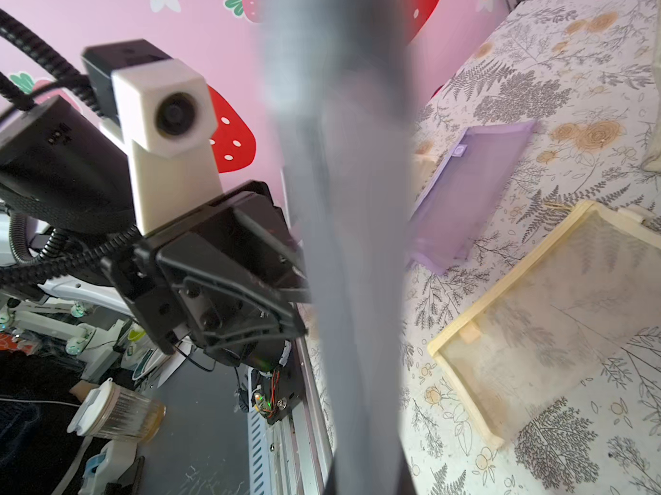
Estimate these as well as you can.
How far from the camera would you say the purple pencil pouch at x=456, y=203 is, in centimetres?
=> 45.2 cm
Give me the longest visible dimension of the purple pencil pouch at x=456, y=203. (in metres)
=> 0.225 m
